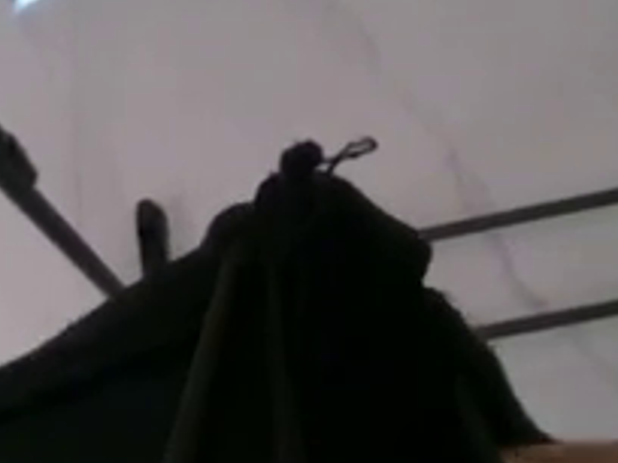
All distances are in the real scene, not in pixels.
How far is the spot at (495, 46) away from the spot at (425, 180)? 0.7 feet
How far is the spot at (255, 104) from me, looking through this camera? 4.5 feet
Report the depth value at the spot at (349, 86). 4.5 feet
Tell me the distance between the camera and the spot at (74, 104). 4.7 feet
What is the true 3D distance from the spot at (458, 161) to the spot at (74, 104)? 1.8 feet
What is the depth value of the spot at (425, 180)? 4.3 feet
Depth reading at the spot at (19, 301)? 4.3 feet
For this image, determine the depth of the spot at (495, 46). 4.5 feet
